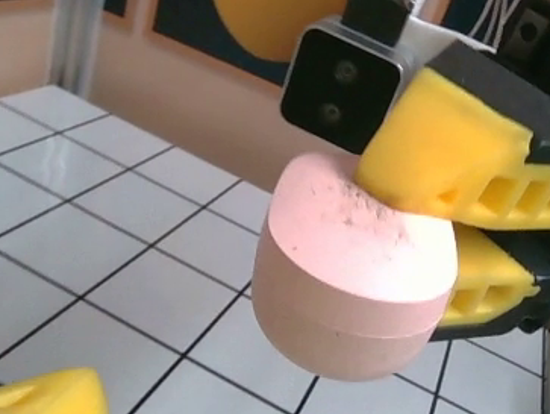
How far is pixel (228, 116) to the case at (347, 278)?
28.1 in.
From where this photo was taken, how far away is the case at (347, 278)?
4.3 in.
In the actual world, pixel (315, 100) is how far from pixel (202, 304)?
14.0 in.
If you stretched a string from pixel (497, 105) straight to pixel (78, 203), how long would it be?
21.4 in.
What is the distance between the camera and pixel (228, 116)?
31.7 in.
How far off is pixel (78, 203) from whoever took this picture?
24.4 in.
